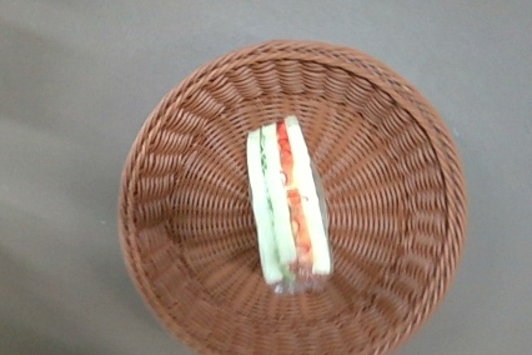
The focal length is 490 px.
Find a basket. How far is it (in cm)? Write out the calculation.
Pixel: (381, 149)
Endpoints: (120, 211), (465, 211)
Size in pixels = 465 - 120 = 345 px
True size ≈ 28.9 cm
Depth = focal length * true size / size in pixels = 490 * 28.9 / 345 = 41.0 cm
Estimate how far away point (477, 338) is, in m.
0.47
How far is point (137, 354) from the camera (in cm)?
50.8
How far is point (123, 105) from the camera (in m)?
0.46
